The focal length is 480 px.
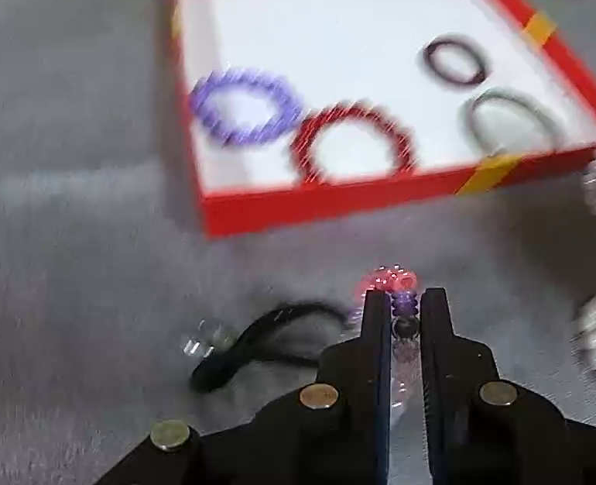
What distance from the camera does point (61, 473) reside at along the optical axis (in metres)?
0.141

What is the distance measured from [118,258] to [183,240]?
0.098ft

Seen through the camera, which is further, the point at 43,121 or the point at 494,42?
the point at 494,42

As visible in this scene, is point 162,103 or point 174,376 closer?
point 174,376

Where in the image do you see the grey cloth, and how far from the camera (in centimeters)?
[11,153], 21.8 centimeters

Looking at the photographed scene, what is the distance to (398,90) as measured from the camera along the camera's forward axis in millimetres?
267

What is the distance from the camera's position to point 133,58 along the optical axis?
27.2 cm

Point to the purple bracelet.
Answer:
(245, 107)

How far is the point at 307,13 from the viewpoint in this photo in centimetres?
30.5

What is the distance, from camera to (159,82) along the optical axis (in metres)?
0.263

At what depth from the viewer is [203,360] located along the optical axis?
0.174 metres

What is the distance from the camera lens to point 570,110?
11.15 inches

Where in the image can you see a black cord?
(257, 342)

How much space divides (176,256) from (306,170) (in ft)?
0.239

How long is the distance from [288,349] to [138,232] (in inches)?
3.29

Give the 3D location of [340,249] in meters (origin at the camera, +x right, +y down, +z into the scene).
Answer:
(0.018, 0.003, 0.208)

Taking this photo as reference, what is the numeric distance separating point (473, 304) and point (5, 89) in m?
0.289

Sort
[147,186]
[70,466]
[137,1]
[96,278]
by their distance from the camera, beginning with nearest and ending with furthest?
[70,466]
[96,278]
[147,186]
[137,1]

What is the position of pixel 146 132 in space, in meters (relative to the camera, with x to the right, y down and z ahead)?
(-0.082, -0.055, 0.239)

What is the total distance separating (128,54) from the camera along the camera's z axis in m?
0.274
